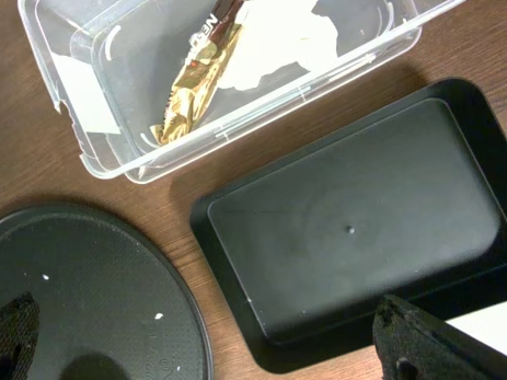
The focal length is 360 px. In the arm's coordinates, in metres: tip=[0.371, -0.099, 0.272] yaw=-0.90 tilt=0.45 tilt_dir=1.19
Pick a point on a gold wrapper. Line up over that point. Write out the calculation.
Gold wrapper: at (212, 42)
Spot straight below the gripper: (269, 205)
Offset right in the picture ≈ -0.044 m
Offset up in the picture ≈ 0.146 m
Picture right, in the arm's axes = (cos(yaw), sin(yaw)) = (cos(-0.90), sin(-0.90)) = (0.622, -0.783)
Picture up, in the arm's axes = (-sin(yaw), cos(yaw)) = (0.783, 0.622)
Move = offset right * picture right + offset up * picture up = -0.044 * (0.622, -0.783) + 0.146 * (0.783, 0.622) = (0.087, 0.125) m
Target = tip + move = (0.371, -0.099) + (0.087, 0.125) = (0.458, 0.026) m
Length of the move = sqrt(0.087^2 + 0.125^2) = 0.152 m
Lined up before moving (within 0.02 m)? 0.152 >= 0.02, so no
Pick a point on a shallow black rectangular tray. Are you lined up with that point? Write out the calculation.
Shallow black rectangular tray: at (395, 210)
Spot straight below the gripper: (269, 205)
Offset right in the picture ≈ 0.118 m
Offset up in the picture ≈ -0.001 m
Picture right, in the arm's axes = (cos(yaw), sin(yaw)) = (cos(-0.90), sin(-0.90)) = (0.622, -0.783)
Picture up, in the arm's axes = (-sin(yaw), cos(yaw)) = (0.783, 0.622)
Move = offset right * picture right + offset up * picture up = 0.118 * (0.622, -0.783) + (-0.001) * (0.783, 0.622) = (0.073, -0.093) m
Target = tip + move = (0.371, -0.099) + (0.073, -0.093) = (0.444, -0.192) m
Length of the move = sqrt(0.073^2 + (-0.093)^2) = 0.118 m
Lined up (within 0.02 m)? 0.118 >= 0.02, so no
